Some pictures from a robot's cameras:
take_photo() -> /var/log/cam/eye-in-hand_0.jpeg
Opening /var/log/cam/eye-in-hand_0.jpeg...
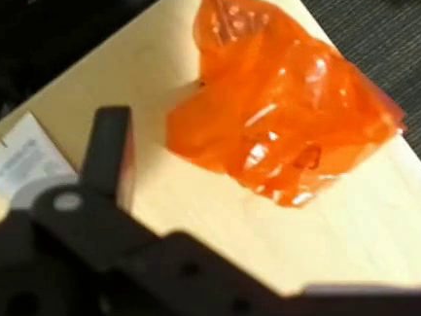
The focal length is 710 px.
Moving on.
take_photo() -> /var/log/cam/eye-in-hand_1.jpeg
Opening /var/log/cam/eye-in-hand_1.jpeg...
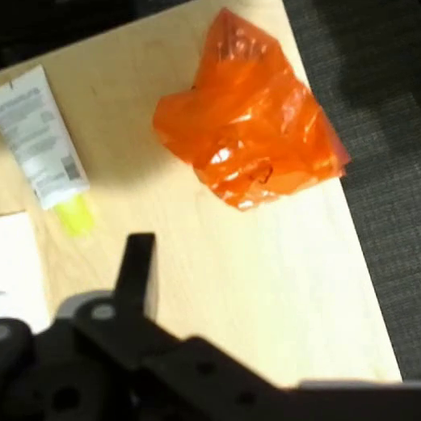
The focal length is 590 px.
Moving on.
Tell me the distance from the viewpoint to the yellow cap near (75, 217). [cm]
44 cm.
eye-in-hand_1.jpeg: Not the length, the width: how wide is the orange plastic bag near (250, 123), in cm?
12 cm.
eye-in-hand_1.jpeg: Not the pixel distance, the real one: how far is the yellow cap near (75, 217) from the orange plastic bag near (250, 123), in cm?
15 cm.
